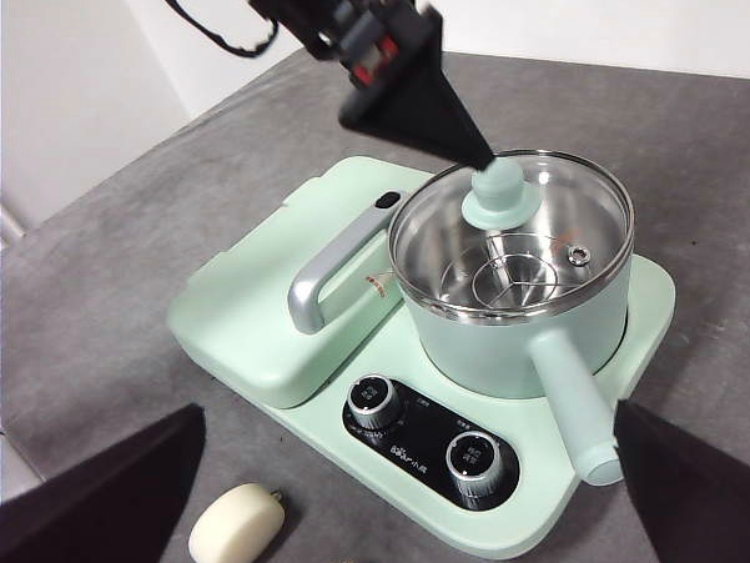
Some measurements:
Straight-line distance, gripper fingertips to the steamer seen at <518, 280>?
26.2 cm

